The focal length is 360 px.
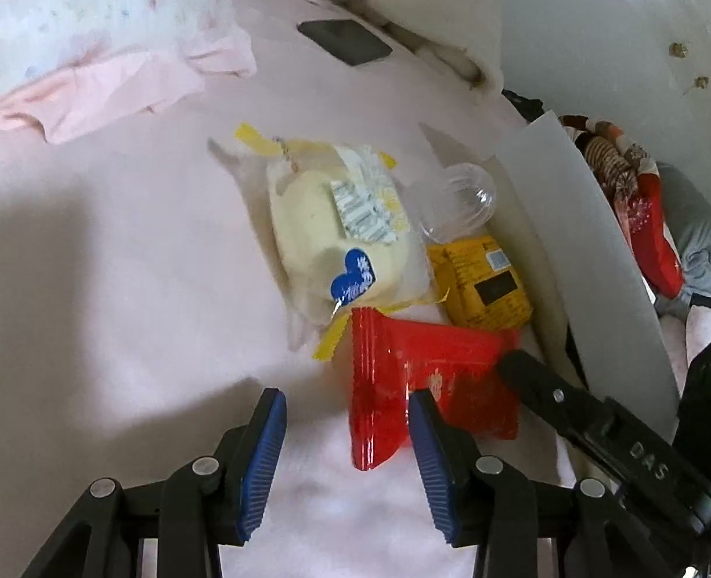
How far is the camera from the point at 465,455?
0.267 ft

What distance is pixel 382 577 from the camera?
0.106 m

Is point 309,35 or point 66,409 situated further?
point 309,35

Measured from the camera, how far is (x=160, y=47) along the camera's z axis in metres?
0.151

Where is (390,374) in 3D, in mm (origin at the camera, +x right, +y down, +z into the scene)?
(14, 34, 139)

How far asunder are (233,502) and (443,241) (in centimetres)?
18.6

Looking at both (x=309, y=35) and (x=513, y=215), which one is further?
(x=309, y=35)

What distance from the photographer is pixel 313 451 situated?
122 mm

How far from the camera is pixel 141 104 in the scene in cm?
14.6

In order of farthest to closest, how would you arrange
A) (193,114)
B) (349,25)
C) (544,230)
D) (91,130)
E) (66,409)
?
1. (349,25)
2. (544,230)
3. (193,114)
4. (91,130)
5. (66,409)

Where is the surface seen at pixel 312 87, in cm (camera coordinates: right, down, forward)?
(-3.4, -16.3, 25.4)

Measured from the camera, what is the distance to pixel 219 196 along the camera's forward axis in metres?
0.152

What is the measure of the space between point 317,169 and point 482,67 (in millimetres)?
569

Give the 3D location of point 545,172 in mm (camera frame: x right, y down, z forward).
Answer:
(145, -90, 234)

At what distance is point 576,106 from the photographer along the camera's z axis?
38.24 inches

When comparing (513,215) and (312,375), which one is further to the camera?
(513,215)

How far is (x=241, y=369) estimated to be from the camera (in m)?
0.121

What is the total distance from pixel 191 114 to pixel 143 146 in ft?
0.132

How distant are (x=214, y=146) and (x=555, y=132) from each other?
0.242 meters

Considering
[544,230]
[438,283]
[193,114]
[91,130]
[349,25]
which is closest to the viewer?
[91,130]

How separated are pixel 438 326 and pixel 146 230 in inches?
5.25

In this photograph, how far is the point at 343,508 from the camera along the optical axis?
0.378 ft

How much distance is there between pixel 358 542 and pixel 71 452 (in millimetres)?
106
